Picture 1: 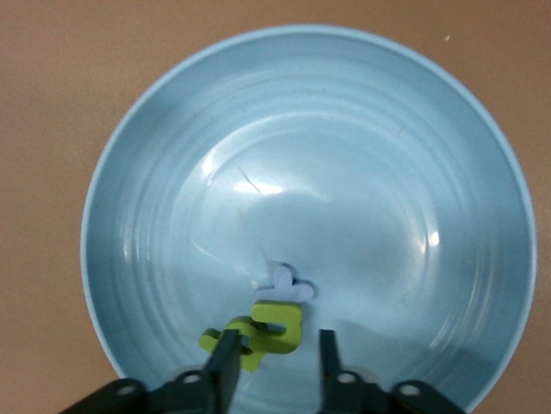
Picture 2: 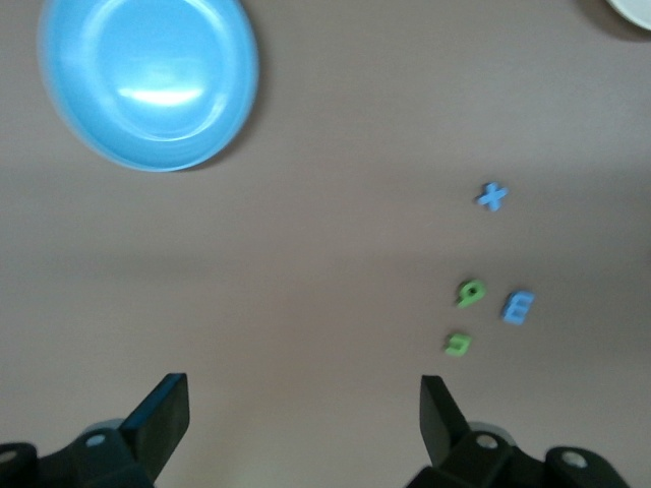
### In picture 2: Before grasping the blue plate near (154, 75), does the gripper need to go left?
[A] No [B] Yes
[B]

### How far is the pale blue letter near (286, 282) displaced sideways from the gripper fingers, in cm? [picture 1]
0.4 cm to the right

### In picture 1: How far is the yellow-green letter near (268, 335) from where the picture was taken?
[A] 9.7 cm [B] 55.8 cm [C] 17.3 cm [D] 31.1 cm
[C]

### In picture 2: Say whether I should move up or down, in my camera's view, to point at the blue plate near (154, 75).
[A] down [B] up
[B]

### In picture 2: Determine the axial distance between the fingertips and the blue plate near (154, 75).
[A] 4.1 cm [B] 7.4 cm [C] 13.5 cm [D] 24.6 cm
[D]

